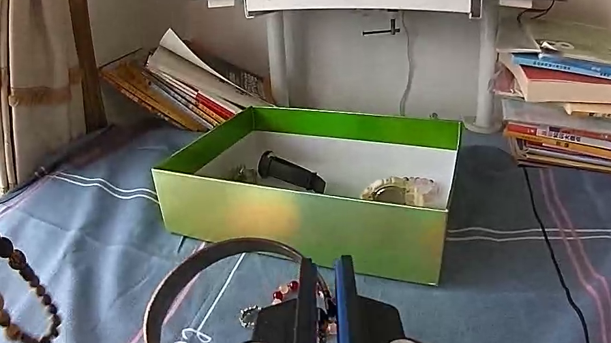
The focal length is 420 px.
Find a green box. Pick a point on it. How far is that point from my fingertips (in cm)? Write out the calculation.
Where the fingertips would meet: at (331, 278), depth ~ 12.9 cm
Green box: at (393, 241), depth ~ 31.9 cm
Forward = object depth - fingertip depth = 31.9 - 12.9 = 19.0 cm
Right of the fingertips ~ 4.9 cm
Down from the fingertips ~ 2.4 cm
Total distance = sqrt(forward**2 + right**2 + down**2) = sqrt(19.0**2 + 4.9**2 + 2.4**2) = 19.8 cm
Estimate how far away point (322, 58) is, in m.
0.740
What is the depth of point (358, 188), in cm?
48.5
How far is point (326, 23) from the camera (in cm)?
71.1
